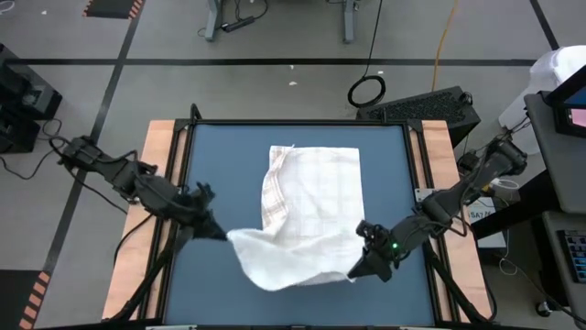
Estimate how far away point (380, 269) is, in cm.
59.8
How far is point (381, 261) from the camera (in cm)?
59.9
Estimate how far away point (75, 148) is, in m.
0.68
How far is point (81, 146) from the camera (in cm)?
67.8
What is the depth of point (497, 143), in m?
0.69
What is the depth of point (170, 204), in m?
0.63
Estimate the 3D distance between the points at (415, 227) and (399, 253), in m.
0.11
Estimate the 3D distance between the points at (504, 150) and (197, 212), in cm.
74.9
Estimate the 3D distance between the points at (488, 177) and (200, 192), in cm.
63.1
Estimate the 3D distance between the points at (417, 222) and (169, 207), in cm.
51.9
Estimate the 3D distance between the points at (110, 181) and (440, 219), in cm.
70.9
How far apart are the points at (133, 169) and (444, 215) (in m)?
0.68
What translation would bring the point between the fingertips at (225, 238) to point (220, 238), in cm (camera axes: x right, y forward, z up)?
-1.1, -0.8, 0.2
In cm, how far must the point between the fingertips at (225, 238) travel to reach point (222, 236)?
1.6
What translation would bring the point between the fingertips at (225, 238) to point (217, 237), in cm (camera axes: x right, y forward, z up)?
-1.6, -1.1, 0.5
